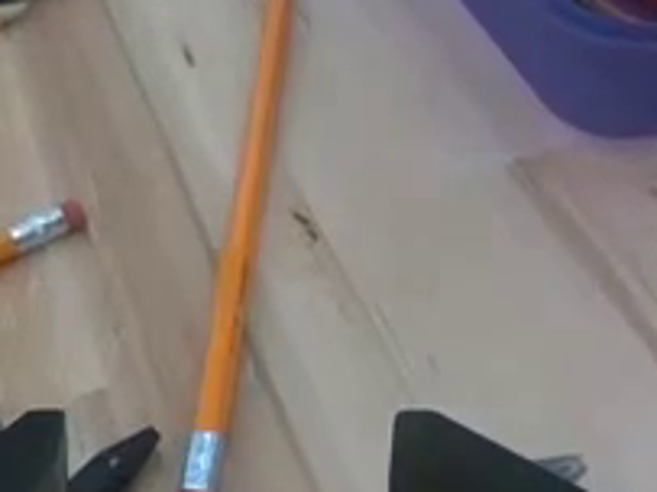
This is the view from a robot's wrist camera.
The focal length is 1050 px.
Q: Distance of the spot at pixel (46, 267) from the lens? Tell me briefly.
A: Looks like 25.5 cm.
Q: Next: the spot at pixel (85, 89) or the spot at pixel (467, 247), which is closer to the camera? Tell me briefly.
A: The spot at pixel (467, 247).
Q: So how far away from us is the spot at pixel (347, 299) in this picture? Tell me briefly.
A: 24.8 cm or so.
